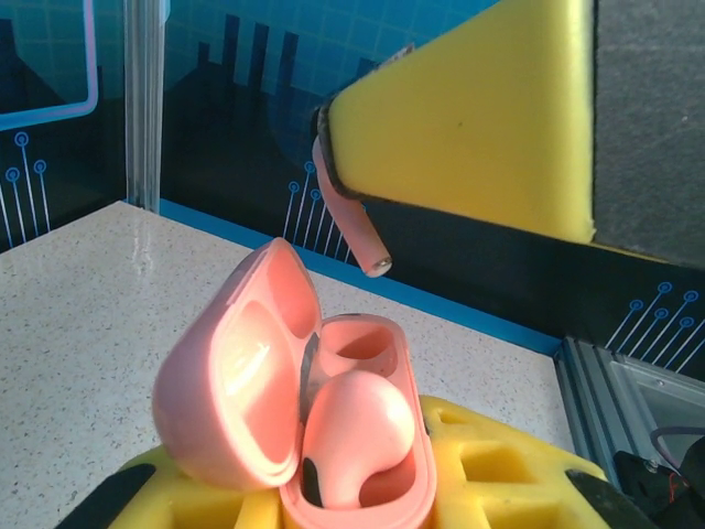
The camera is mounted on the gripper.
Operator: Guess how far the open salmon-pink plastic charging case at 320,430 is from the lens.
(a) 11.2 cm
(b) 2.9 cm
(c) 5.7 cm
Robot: c
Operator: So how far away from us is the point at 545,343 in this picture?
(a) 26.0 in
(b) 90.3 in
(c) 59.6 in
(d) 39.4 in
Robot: a
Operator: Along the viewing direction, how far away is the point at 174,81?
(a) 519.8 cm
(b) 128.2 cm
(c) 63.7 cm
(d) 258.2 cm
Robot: c
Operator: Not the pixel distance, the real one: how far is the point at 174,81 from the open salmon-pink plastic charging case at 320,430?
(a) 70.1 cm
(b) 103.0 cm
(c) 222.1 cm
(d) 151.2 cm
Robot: a
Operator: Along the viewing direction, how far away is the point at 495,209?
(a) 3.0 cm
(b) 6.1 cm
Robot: b
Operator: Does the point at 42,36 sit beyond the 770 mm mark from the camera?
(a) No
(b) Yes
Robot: a
